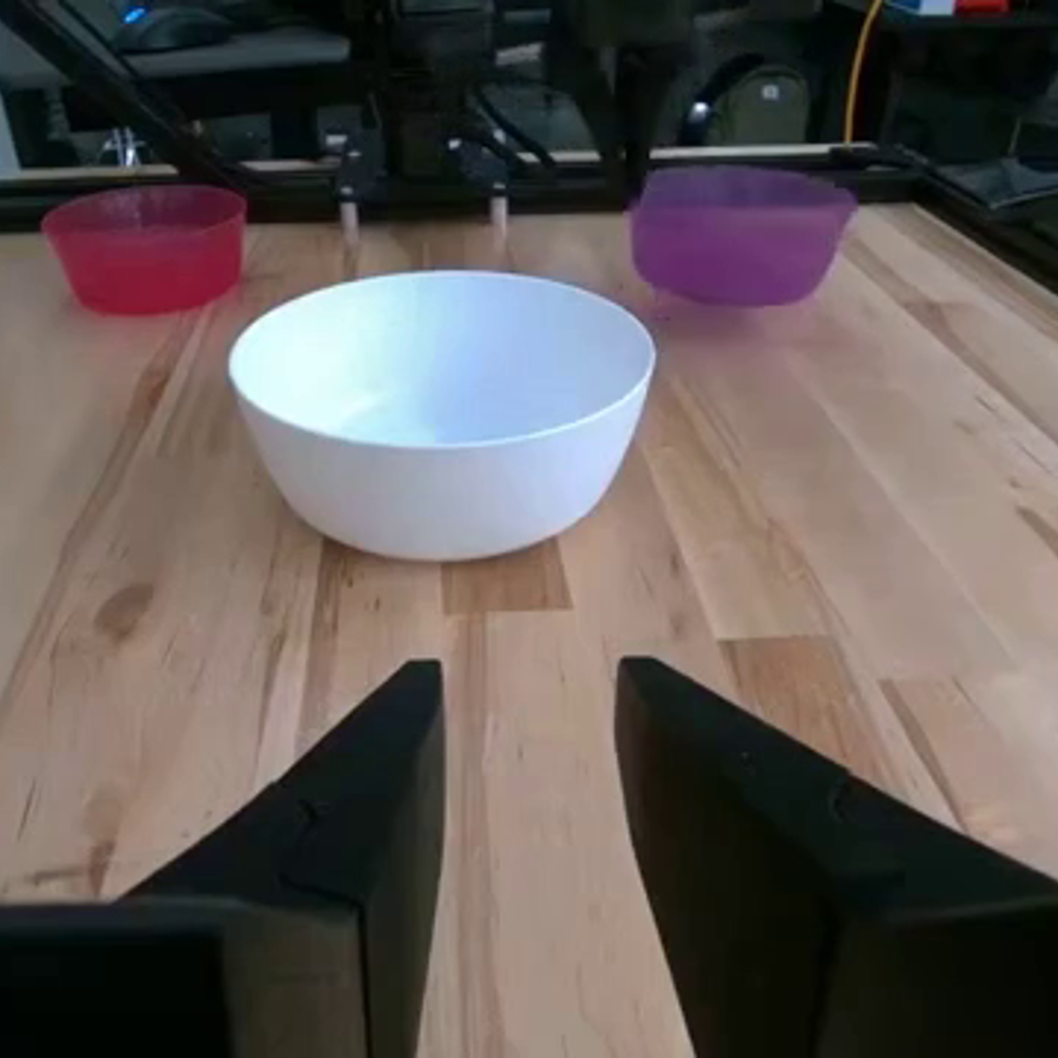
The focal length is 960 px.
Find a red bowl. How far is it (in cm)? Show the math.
Pixel: (145, 239)
Opposite edges: (54, 249), (242, 249)
Size in the image = 242 − 54 = 188 px
Actual size ≈ 10.6 cm
Depth = focal length × actual size ÷ size in the image = 960 × 10.6 ÷ 188 = 54.1 cm
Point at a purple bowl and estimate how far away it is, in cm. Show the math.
Pixel: (739, 224)
Opposite edges: (633, 236), (839, 236)
Size in the image = 839 − 633 = 206 px
Actual size ≈ 10.8 cm
Depth = focal length × actual size ÷ size in the image = 960 × 10.8 ÷ 206 = 50.3 cm
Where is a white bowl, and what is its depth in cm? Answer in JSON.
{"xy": [439, 386], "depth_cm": 43.1}
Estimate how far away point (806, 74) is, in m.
3.438
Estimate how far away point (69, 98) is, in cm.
78.4
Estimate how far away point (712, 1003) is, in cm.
7.9
